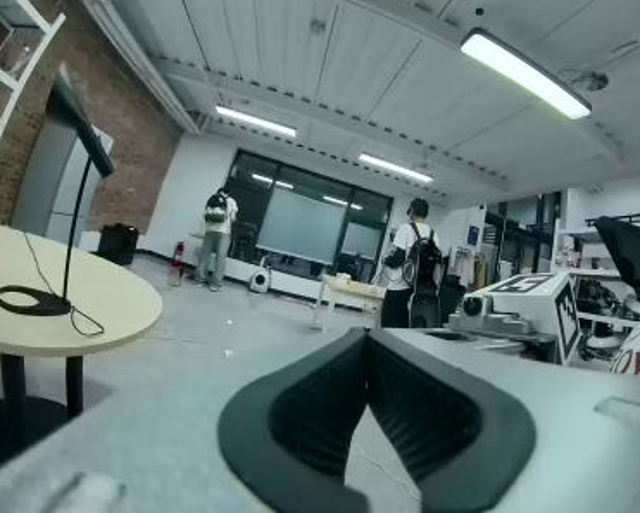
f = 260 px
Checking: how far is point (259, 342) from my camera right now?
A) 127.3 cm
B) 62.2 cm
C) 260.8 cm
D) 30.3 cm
C)
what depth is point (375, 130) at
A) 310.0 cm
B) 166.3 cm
A)
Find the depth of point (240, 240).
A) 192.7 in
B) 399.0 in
A)
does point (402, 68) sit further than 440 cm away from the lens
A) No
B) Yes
A)
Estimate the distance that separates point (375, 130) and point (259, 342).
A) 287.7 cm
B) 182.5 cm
A)
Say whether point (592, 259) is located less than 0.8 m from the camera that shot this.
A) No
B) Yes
A)
